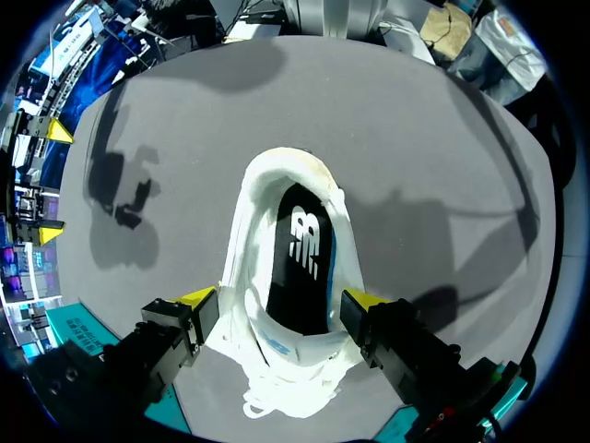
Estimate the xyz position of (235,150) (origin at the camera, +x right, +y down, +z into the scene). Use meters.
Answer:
(-0.065, -0.085, 0.221)

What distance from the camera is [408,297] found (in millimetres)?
190

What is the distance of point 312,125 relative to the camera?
0.697ft

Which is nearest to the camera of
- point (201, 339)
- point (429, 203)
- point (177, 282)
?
point (201, 339)

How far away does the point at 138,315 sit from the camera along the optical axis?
0.755ft

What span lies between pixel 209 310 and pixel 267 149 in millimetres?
183

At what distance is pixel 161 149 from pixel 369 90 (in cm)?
31.1

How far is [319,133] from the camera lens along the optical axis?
211 millimetres

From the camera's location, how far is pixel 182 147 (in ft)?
0.76

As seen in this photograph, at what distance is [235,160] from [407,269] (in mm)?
242

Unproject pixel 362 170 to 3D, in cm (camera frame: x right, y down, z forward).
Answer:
(8.3, -5.7, 20.4)

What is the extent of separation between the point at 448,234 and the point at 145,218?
1.377 ft

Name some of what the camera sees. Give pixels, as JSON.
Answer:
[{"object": "flat black insole", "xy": [300, 257]}]

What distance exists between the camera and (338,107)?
0.21 meters

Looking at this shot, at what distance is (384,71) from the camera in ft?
0.67

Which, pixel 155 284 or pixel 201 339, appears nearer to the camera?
pixel 201 339

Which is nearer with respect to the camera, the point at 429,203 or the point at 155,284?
the point at 429,203

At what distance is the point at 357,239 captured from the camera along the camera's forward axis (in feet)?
0.66
